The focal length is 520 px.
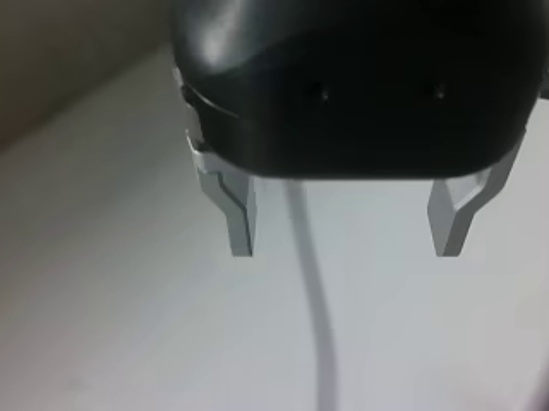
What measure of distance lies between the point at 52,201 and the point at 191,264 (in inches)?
7.92

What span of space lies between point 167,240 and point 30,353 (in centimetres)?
13.8

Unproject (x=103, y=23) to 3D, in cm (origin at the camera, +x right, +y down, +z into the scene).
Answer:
(-23.3, -25.0, 74.2)

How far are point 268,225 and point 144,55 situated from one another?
1.465 feet

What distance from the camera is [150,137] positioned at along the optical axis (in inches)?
23.94

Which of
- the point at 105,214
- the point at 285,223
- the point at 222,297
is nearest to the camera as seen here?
the point at 222,297

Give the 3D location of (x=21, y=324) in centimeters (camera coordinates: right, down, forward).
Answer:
(-20.4, 9.7, 43.4)

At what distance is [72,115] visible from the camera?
0.688 meters

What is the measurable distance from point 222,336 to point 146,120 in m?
0.344

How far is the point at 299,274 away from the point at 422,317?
101mm

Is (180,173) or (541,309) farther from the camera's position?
(180,173)

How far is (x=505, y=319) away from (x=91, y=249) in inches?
13.92

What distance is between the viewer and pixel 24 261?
49.3cm

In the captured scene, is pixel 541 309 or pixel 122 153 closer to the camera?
pixel 541 309

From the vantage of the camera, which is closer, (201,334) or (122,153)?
(201,334)

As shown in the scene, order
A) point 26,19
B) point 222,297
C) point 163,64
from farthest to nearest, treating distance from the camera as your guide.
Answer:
point 163,64 → point 26,19 → point 222,297

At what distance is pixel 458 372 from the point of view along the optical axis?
0.320 meters

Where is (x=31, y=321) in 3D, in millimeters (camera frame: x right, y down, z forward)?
(-197, 94, 435)

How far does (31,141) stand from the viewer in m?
0.659

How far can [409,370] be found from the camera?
1.077 ft

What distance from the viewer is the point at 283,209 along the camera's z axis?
0.470m

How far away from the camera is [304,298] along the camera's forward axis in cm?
39.0

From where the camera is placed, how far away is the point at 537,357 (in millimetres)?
316
